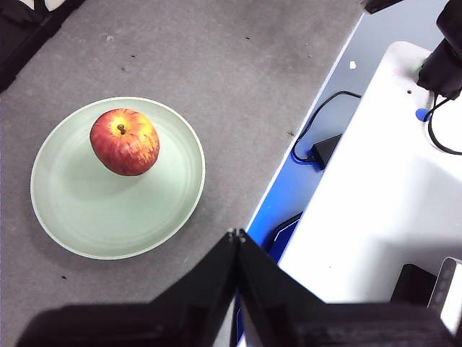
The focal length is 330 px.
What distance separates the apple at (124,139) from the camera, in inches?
13.5in
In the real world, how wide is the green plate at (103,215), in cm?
20.2cm
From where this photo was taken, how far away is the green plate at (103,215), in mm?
389mm
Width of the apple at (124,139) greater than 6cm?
yes
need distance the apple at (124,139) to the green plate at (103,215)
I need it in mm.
104mm
